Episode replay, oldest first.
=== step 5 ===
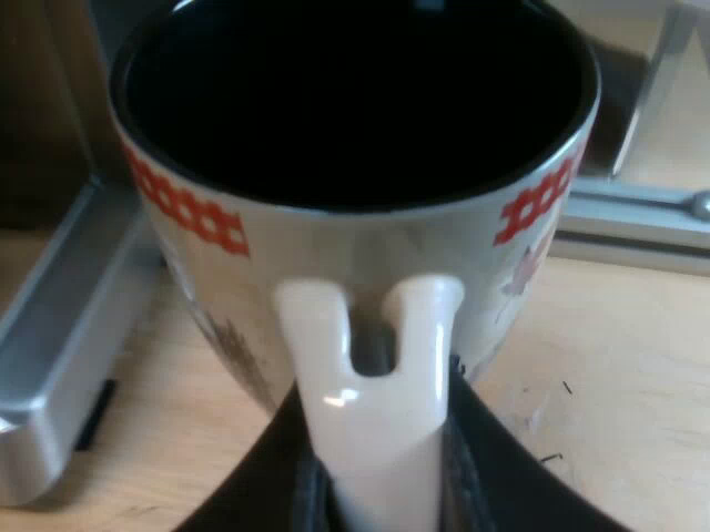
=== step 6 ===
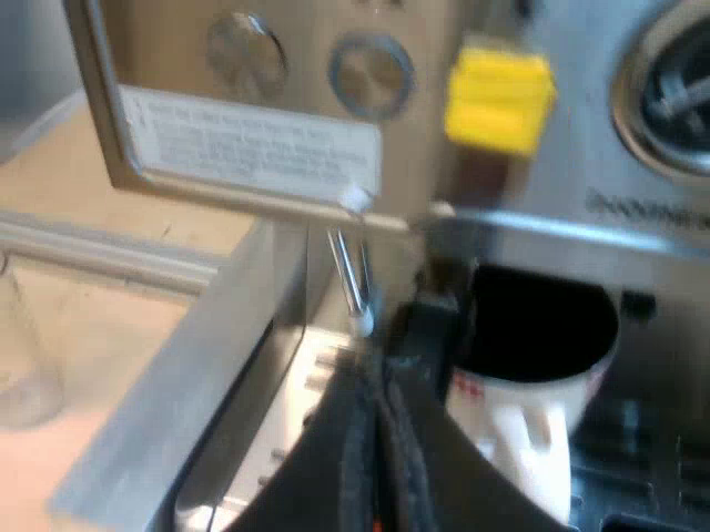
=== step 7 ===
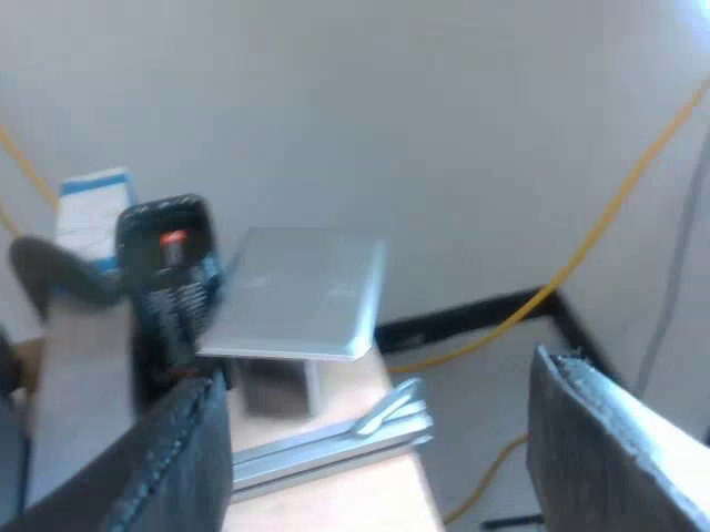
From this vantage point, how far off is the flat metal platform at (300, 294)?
24.0 inches
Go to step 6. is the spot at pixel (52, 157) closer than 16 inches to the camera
no
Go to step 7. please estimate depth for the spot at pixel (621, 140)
50.6 inches
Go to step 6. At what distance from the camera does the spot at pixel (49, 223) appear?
22.4 inches
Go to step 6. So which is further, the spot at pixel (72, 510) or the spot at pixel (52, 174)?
the spot at pixel (52, 174)
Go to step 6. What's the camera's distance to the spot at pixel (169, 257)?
21.0 inches
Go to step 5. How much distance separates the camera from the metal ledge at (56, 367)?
9.9 inches
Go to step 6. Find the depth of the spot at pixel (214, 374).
14.7 inches
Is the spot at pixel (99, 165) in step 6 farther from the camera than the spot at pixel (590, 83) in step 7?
no
